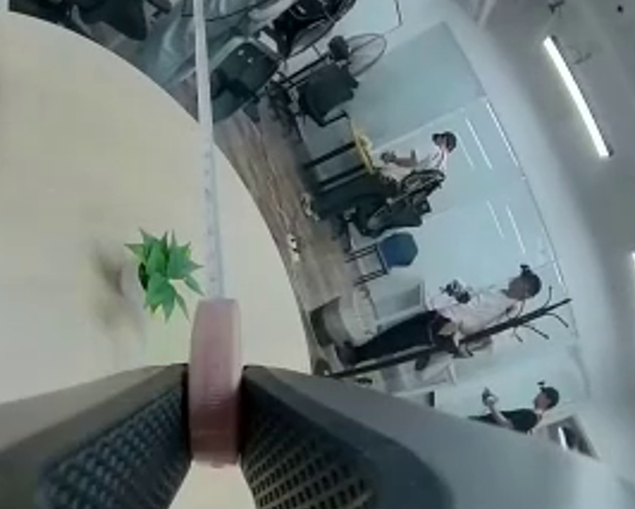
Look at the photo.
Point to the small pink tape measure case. (x=213, y=388)
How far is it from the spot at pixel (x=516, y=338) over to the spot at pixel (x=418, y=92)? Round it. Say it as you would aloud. Three hundred twenty centimetres.
